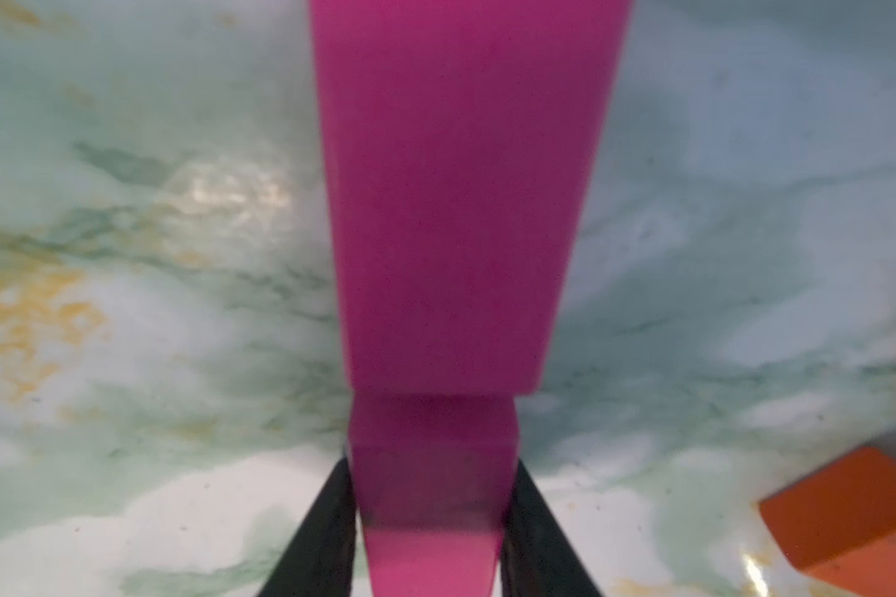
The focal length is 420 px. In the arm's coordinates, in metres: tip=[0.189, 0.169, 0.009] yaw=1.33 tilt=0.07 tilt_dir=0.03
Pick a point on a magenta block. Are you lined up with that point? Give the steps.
Magenta block: pixel (430, 493)
Going straight down, the gripper lands at: (416, 482)
Offset right in the picture: about 0.003 m
Offset up in the picture: about 0.017 m (as if seen from straight overhead; perspective puts the point's pixel below the landing spot)
Picture right, in the arm's axes = (cos(yaw), sin(yaw)) = (cos(1.33), sin(1.33)) = (0.238, 0.971)
Picture up, in the arm's axes = (-sin(yaw), cos(yaw)) = (-0.971, 0.238)
Move = offset right * picture right + offset up * picture up = 0.003 * (0.238, 0.971) + 0.017 * (-0.971, 0.238) = (-0.016, 0.007) m
Target = tip + move = (0.189, 0.169) + (-0.016, 0.007) = (0.173, 0.176) m
Length of the move = sqrt((-0.016)^2 + 0.007^2) = 0.017 m
Lined up (within 0.02 m)? 0.017 < 0.02, so yes
